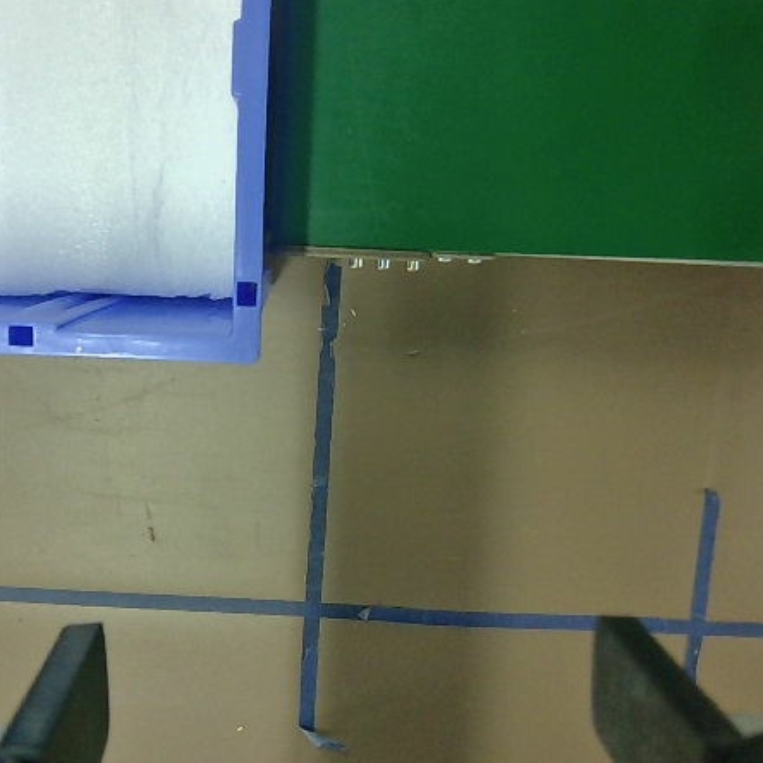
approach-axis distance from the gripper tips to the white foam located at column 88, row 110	28cm
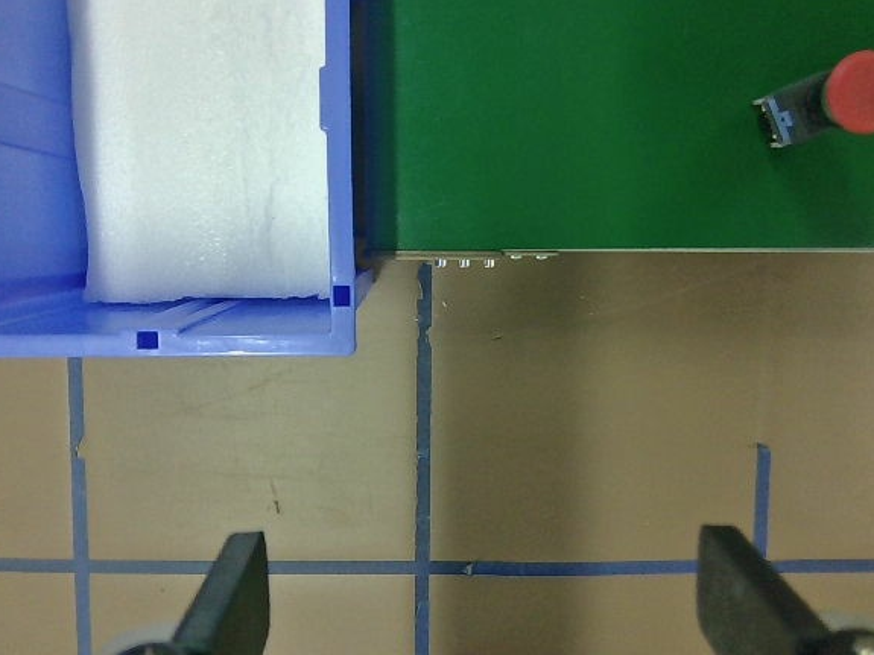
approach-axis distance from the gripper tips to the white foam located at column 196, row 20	29cm
